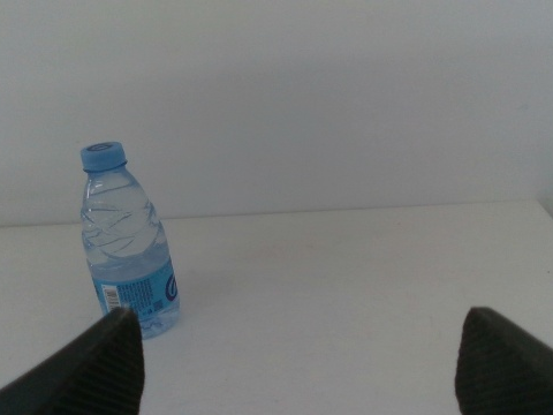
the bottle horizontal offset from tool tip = 12 centimetres left
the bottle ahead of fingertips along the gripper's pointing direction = 27 centimetres
